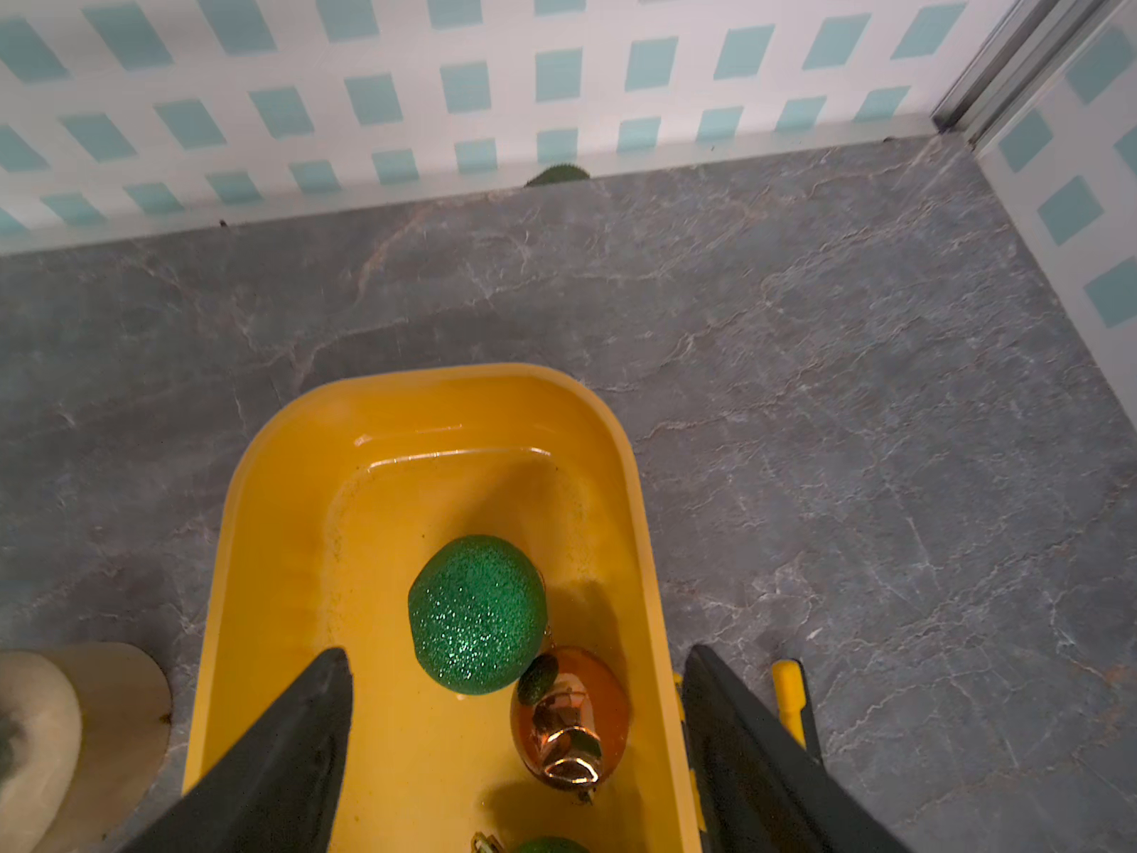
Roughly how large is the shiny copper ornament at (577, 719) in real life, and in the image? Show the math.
Actual size ≈ 4.6 cm
Edges: (511, 708), (628, 728)
Size in the image = √((628 - 511)² + (728 - 708)²) = 119 px
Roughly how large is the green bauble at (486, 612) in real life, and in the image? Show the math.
Actual size ≈ 5.4 cm
Edges: (411, 625), (545, 603)
Size in the image = √((545 - 411)² + (625 - 603)²) = 136 px
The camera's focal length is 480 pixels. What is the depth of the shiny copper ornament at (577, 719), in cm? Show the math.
Depth = focal length · actual size / size in the image = 480 · 4.6 / 119 = 18.6 cm
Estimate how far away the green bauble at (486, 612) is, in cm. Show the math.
Depth = focal length · actual size / size in the image = 480 · 5.4 / 136 = 19.1 cm
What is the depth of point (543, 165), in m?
0.365
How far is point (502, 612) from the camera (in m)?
0.184
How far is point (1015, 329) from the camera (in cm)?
27.4
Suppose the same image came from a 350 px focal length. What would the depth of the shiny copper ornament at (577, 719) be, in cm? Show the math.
Depth = focal length · actual size / size in the image = 350 · 4.6 / 119 = 13.5 cm
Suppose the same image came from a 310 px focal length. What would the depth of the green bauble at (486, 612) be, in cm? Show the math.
Depth = focal length · actual size / size in the image = 310 · 5.4 / 136 = 12.3 cm
